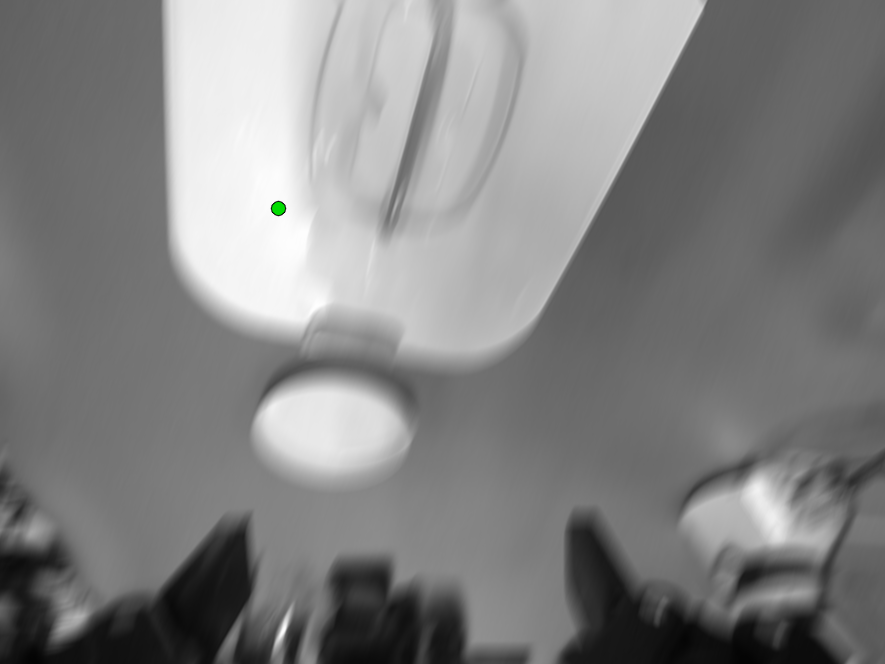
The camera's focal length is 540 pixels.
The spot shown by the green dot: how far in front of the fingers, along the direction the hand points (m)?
The spot shown by the green dot: 0.157 m.
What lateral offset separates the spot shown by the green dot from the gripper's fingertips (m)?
Maybe 0.083 m to the left.
